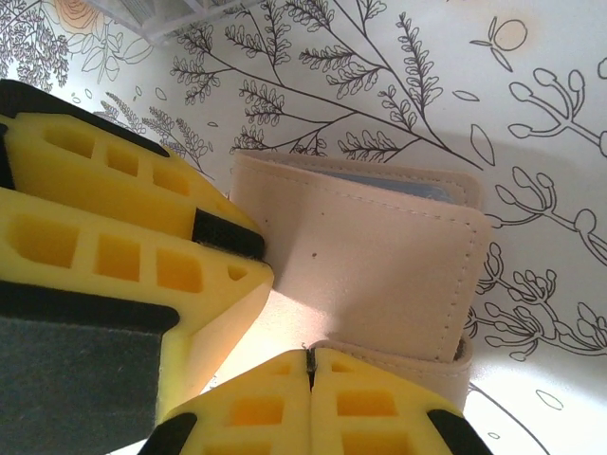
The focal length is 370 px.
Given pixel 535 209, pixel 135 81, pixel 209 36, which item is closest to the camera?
pixel 535 209

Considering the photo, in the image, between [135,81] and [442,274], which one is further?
[135,81]

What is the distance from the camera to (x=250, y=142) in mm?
129

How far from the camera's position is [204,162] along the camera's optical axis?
0.141 meters

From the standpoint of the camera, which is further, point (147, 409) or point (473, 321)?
point (473, 321)

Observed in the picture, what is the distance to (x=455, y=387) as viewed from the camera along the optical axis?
87 mm

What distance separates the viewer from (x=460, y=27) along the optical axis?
0.092m

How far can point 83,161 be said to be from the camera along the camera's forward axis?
7.9 centimetres

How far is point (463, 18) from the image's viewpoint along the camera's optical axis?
0.091 metres

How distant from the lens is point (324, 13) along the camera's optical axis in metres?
0.108

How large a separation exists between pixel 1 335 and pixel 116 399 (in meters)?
0.024

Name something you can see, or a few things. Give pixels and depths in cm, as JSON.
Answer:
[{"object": "card holder", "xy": [379, 257], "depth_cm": 8.7}]

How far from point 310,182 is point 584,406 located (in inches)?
3.54

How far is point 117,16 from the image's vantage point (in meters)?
0.120

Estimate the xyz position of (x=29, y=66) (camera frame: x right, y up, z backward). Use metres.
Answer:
(-0.141, 0.082, -0.186)

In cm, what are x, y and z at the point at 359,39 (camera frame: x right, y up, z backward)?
(1.5, 5.3, -10.4)

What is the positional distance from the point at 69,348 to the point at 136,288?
13mm

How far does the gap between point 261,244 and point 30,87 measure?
67mm
